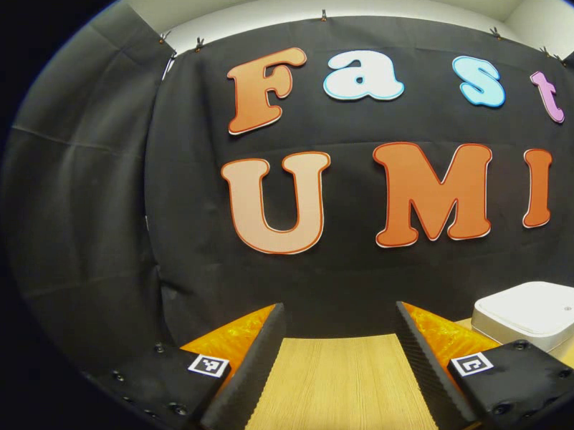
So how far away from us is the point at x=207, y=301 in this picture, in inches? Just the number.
26.2
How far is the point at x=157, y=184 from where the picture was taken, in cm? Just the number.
66.6
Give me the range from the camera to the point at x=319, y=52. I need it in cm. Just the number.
57.3
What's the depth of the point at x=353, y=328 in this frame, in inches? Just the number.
23.5
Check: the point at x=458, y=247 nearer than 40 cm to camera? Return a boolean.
false
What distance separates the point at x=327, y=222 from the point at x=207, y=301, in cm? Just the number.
47.8
